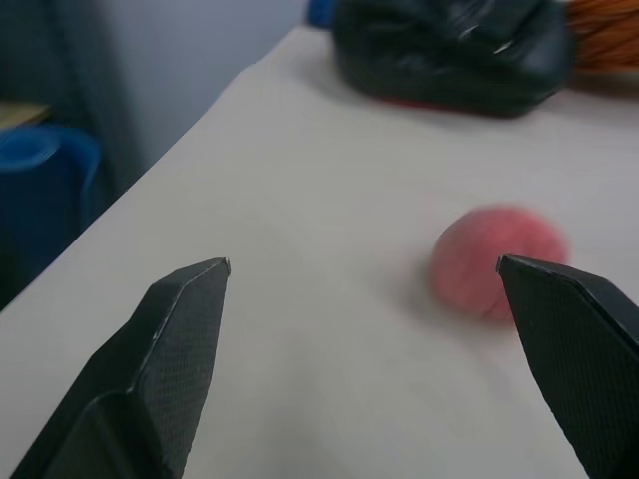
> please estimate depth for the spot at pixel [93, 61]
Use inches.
35
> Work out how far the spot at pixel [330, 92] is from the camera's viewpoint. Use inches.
16
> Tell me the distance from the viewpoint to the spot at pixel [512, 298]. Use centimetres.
10
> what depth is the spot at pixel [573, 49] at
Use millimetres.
375
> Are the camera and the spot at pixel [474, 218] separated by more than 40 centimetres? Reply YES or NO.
NO
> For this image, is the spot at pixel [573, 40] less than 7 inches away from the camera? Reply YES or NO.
NO
